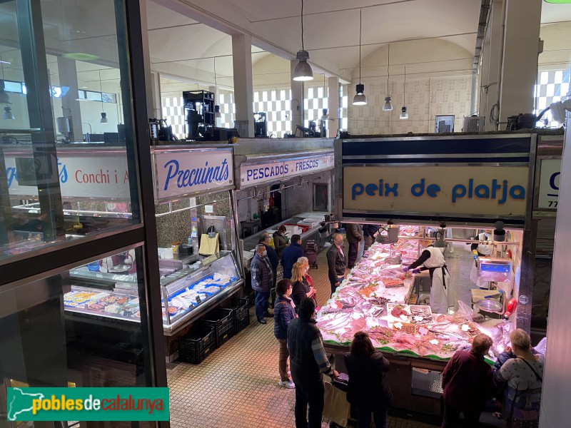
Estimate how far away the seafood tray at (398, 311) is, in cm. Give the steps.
Edges: (386, 312), (409, 312)
Physical size ≈ 33.2 cm
Size in the image = 409 - 386 = 23 px
Focal length ≈ 420 px
Depth = focal length · physical size / size in the image = 420 · 33.2 / 23 = 606.3 cm
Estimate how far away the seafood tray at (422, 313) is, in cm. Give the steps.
Edges: (409, 316), (432, 316)
Physical size ≈ 32.7 cm
Size in the image = 432 - 409 = 23 px
Depth = focal length · physical size / size in the image = 420 · 32.7 / 23 = 597.1 cm
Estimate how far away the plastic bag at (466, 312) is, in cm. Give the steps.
Edges: (456, 301), (476, 316)
Physical size ≈ 34.4 cm
Size in the image = √((476 - 456)² + (316 - 301)²) = 25 px
Depth = focal length · physical size / size in the image = 420 · 34.4 / 25 = 577.9 cm
